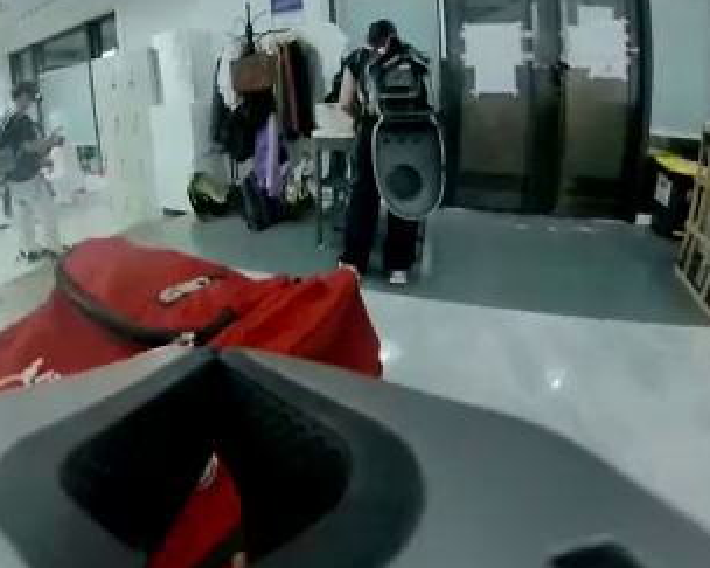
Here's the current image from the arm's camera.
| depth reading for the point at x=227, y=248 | 7.6 feet. |
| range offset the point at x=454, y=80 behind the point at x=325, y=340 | 7.7 feet. |
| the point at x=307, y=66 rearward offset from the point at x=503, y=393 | 6.3 feet. |
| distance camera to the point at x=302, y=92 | 7.8 feet. |
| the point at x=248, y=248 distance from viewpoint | 7.6 feet. |
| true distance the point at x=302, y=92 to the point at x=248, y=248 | 4.1 feet. |
